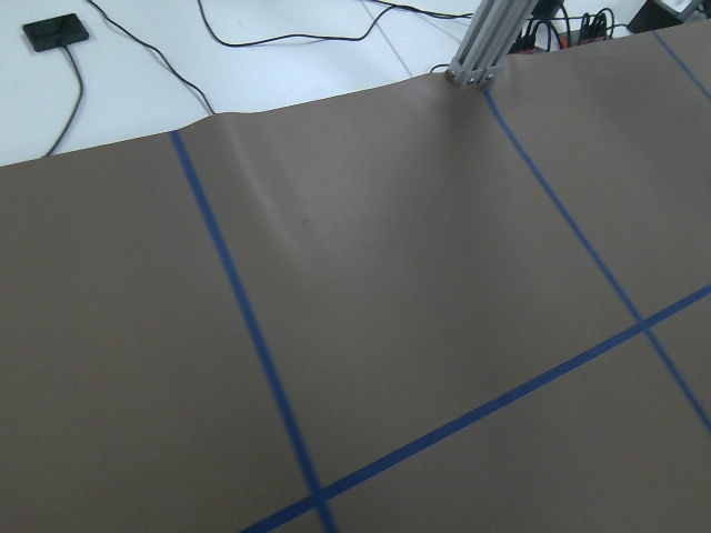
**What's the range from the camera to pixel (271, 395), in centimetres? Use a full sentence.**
From where the picture was taken, pixel (271, 395) is about 42.7 cm away.

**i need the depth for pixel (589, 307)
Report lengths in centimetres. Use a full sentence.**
Pixel (589, 307) is at a depth of 54.0 cm.

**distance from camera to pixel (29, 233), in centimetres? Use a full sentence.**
The distance between the lens and pixel (29, 233) is 43.5 cm.

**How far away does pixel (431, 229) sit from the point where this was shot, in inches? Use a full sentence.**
From the viewpoint of this photo, pixel (431, 229) is 21.2 in away.

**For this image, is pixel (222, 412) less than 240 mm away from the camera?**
No.

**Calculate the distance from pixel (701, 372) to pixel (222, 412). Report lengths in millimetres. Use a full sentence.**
A straight line from pixel (701, 372) to pixel (222, 412) would be 490 mm long.

